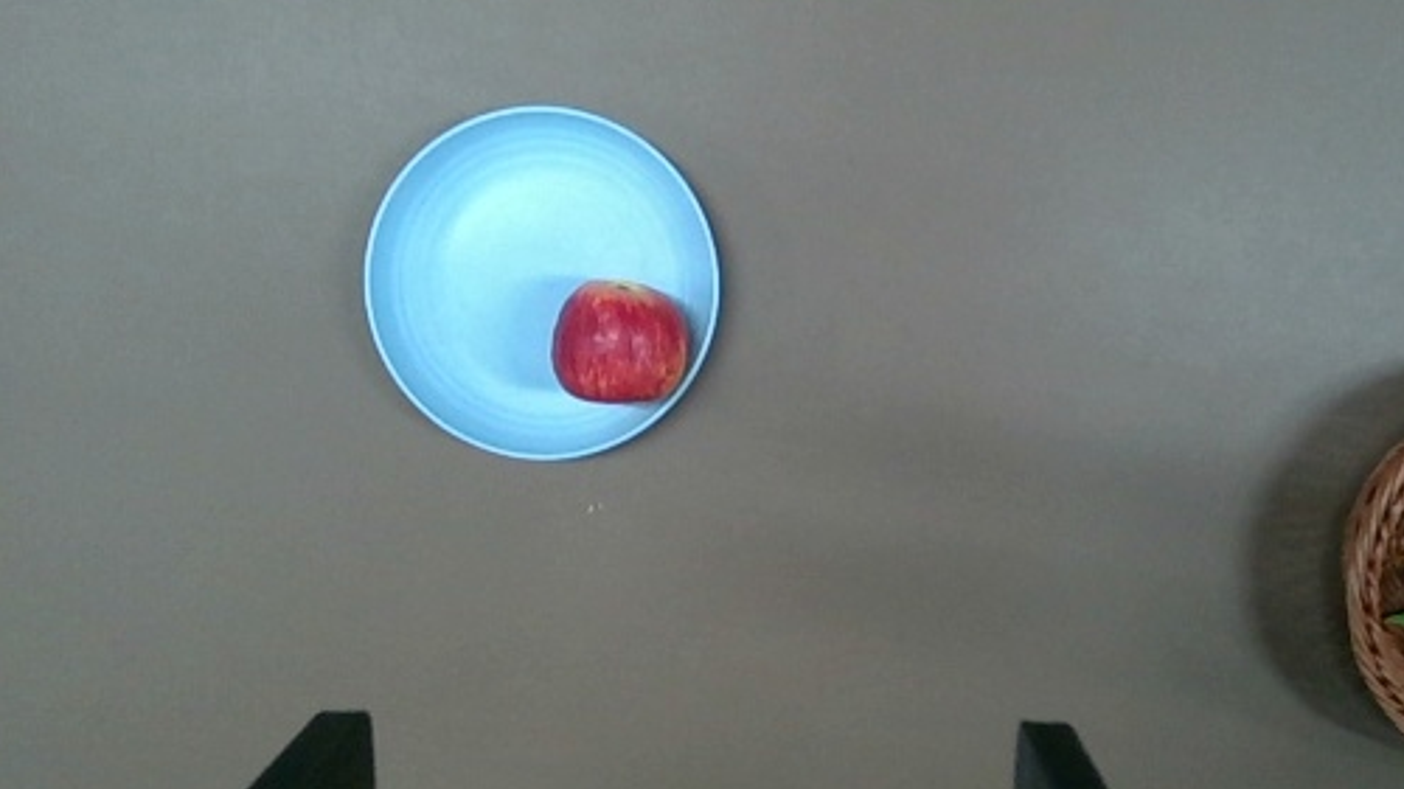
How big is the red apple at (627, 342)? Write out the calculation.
Physical size: about 7.2 cm
Edges: (554, 342), (689, 342)
Size in pixels = 689 - 554 = 135 px
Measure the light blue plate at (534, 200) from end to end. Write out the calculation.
Physical size: about 19.9 cm
Edges: (541, 108), (541, 459)
Size in pixels = 459 - 108 = 351 px
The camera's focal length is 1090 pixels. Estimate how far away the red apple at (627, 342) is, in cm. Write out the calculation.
Distance = focal length * physical size / size in pixels = 1090 * 7.2 / 135 = 58.1 cm
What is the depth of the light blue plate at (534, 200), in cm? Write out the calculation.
Distance = focal length * physical size / size in pixels = 1090 * 19.9 / 351 = 61.8 cm
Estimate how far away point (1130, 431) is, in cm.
66.8
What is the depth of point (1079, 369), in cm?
66.1
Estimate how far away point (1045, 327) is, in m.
0.657
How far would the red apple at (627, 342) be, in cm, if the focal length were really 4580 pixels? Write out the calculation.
Distance = focal length * physical size / size in pixels = 4580 * 7.2 / 135 = 244.3 cm
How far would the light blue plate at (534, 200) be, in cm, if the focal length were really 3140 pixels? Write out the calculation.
Distance = focal length * physical size / size in pixels = 3140 * 19.9 / 351 = 178.0 cm
